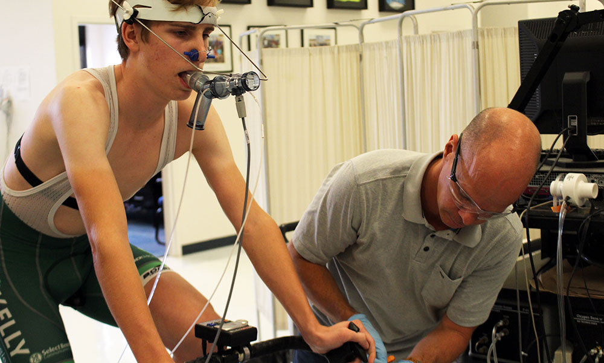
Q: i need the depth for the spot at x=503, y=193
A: 6.0 ft
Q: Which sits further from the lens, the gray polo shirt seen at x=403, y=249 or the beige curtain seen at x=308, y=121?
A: The beige curtain
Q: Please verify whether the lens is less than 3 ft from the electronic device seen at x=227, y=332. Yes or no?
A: No
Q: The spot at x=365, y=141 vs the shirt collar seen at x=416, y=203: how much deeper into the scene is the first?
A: 4.7 ft
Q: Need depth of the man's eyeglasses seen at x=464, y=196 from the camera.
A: 6.1 ft
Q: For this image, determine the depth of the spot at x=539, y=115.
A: 7.9 ft
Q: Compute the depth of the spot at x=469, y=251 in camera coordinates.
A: 6.8 ft
